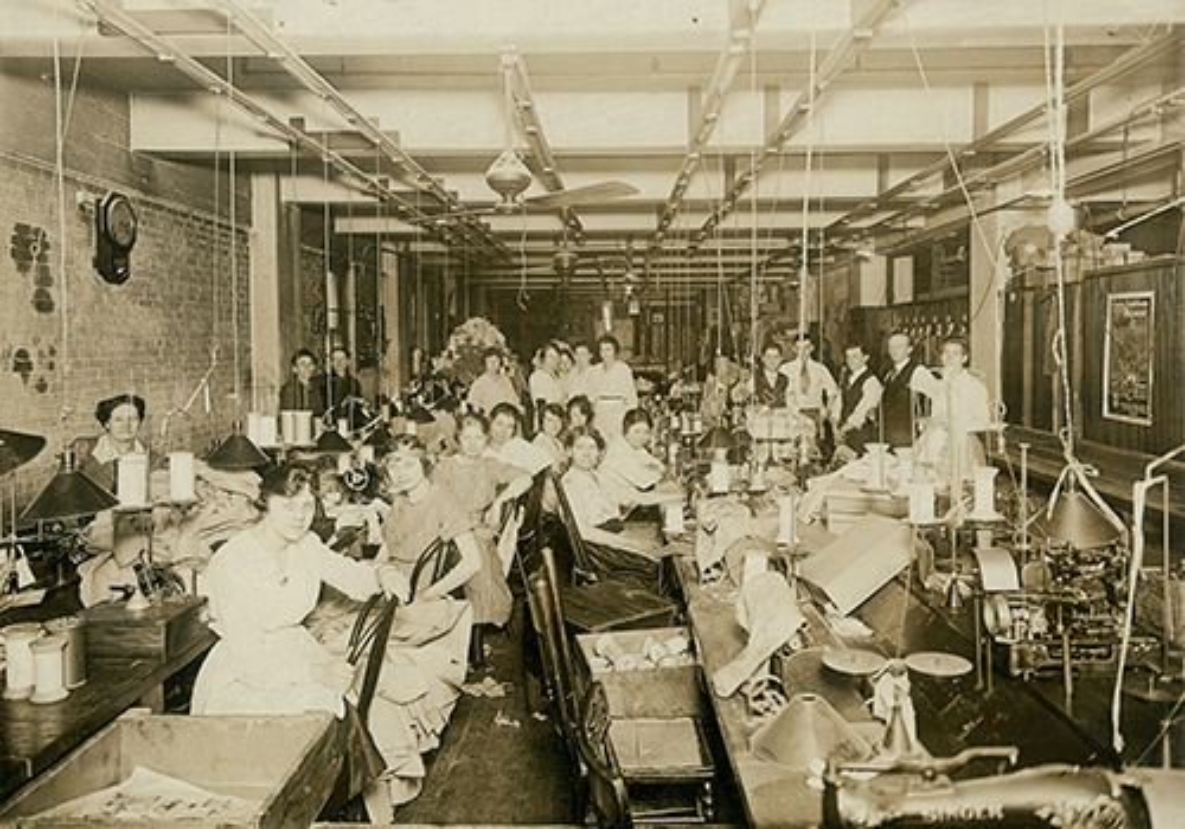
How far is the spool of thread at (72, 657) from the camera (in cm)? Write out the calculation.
Edge pixels: (62, 616), (85, 683)
Actual size ~ 21.7 cm
Size in the image = sqrt((85 - 62)**2 + (683 - 616)**2) = 71 px
Focal length ~ 950 px
Distance from the camera = focal length * actual size / size in the image = 950 * 21.7 / 71 = 290.4 cm
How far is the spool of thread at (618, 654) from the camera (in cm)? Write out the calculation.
Edge pixels: (600, 635), (634, 669)
Actual size ~ 18.8 cm
Size in the image = sqrt((634 - 600)**2 + (669 - 635)**2) = 48 px
Distance from the camera = focal length * actual size / size in the image = 950 * 18.8 / 48 = 372.1 cm
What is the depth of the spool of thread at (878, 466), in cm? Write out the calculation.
Edge pixels: (878, 442), (875, 490)
Actual size ~ 23.4 cm
Size in the image = sqrt((878 - 875)**2 + (490 - 442)**2) = 48 px
Distance from the camera = focal length * actual size / size in the image = 950 * 23.4 / 48 = 463.1 cm
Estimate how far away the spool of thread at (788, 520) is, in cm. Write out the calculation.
Edge pixels: (787, 494), (787, 547)
Actual size ~ 19.4 cm
Size in the image = 547 - 494 = 53 px
Distance from the camera = focal length * actual size / size in the image = 950 * 19.4 / 53 = 347.7 cm
